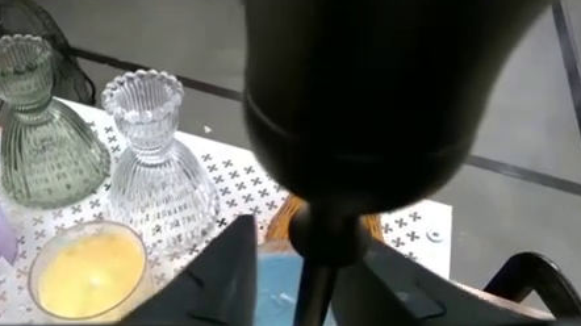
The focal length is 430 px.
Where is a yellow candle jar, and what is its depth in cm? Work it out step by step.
Location: (91, 284)
Edges: (29, 287), (145, 262)
Span in pixels = √((145 − 29)² + (287 − 262)²) = 119 px
Physical span ≈ 5.1 cm
Distance from the camera = focal length × physical span ÷ span in pixels = 430 × 5.1 ÷ 119 = 18.4 cm
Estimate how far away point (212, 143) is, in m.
0.31
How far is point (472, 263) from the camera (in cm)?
141.2
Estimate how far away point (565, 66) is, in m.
2.34
